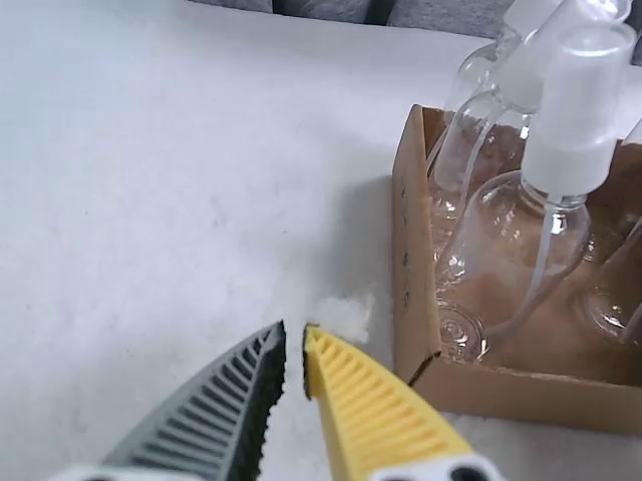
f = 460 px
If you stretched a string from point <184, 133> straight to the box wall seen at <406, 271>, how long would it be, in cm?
approximately 14.9 cm
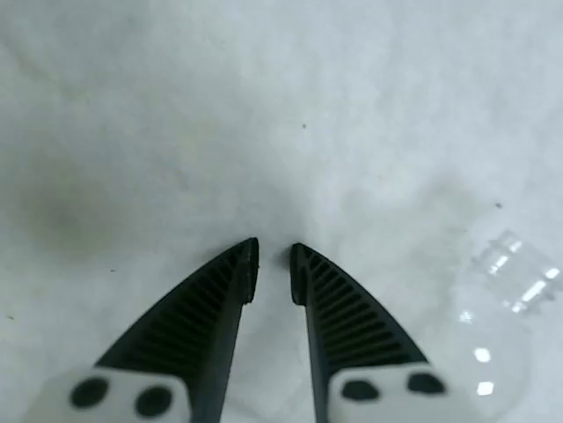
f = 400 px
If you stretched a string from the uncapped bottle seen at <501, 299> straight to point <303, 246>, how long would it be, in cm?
approximately 7.2 cm
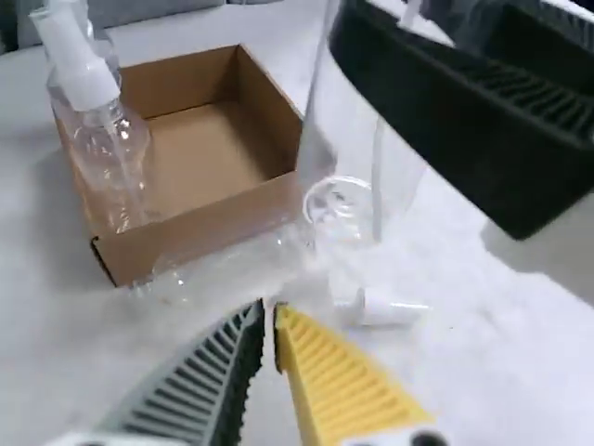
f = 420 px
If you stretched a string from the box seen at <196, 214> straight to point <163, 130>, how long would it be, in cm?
approximately 12.2 cm
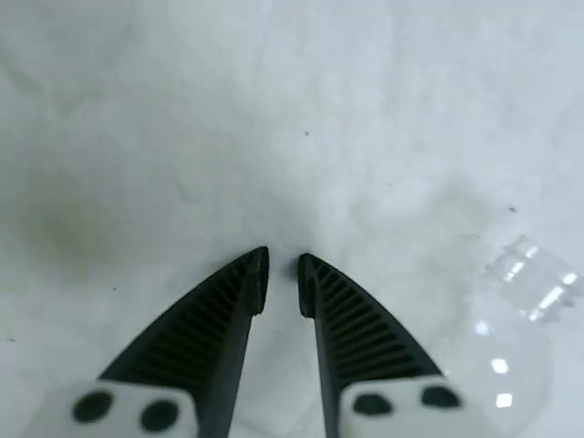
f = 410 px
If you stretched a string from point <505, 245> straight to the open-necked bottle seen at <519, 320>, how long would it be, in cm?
approximately 3.0 cm
